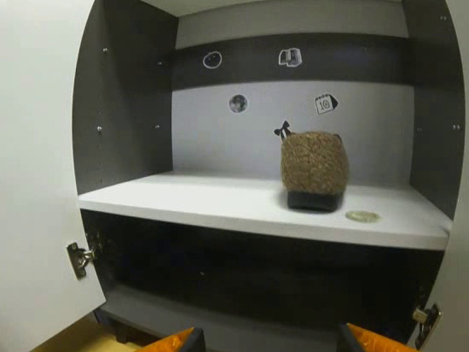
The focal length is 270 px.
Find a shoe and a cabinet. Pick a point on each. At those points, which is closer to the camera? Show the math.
Shoe: at (315, 169), depth ≈ 24.8 cm
Cabinet: at (266, 209), depth ≈ 28.3 cm
Comparison: 24.8 < 28.3
Closer to the camera: shoe
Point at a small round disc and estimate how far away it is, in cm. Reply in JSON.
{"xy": [361, 216], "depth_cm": 26.0}
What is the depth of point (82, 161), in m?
0.333
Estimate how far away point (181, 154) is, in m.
0.566
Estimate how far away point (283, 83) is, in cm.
45.9
